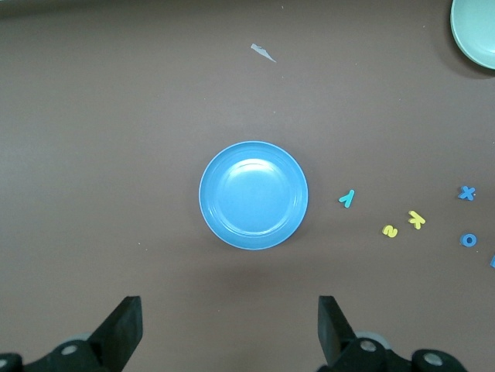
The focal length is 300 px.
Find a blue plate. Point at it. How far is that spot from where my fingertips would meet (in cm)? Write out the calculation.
Where the fingertips would meet: pixel (231, 302), depth: about 16.4 cm
Blue plate: pixel (253, 186), depth: about 55.8 cm
Forward = object depth - fingertip depth = 55.8 - 16.4 = 39.4 cm
Right of the fingertips: about 1.7 cm
Down from the fingertips: about -6.8 cm
Distance = sqrt(forward^2 + right^2 + down^2) = sqrt(39.4^2 + 1.7^2 + (-6.8)^2) = 40.0 cm
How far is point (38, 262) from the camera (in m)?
0.589
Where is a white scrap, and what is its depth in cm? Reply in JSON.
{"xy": [258, 49], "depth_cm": 55.0}
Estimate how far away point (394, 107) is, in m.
0.549
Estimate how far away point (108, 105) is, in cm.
56.5
